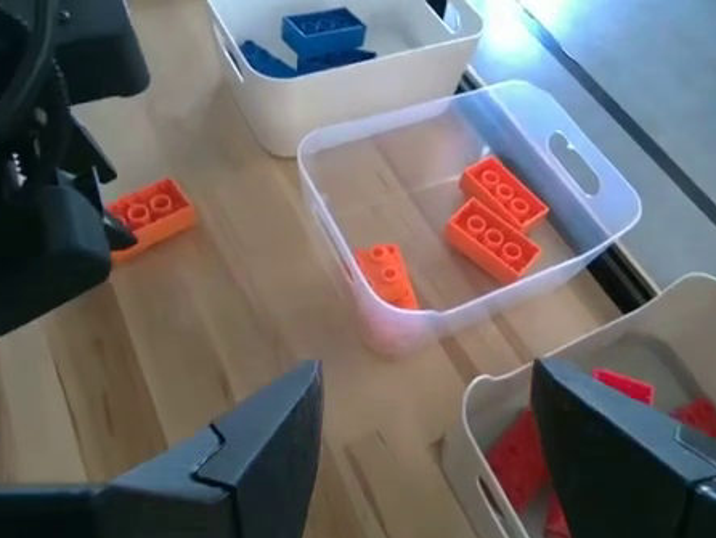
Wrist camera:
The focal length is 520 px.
sideways + vertical offset from gripper axis to the red block at (514, 455)
Answer:
6.5 centimetres right, 14.1 centimetres down
Would lining up on the orange block at (490, 183) mean heading right? (yes/no)
Answer:
yes
How big is the sideways gap from the hand to the red-orange block at (154, 209), and which way?
Answer:
16.7 centimetres left
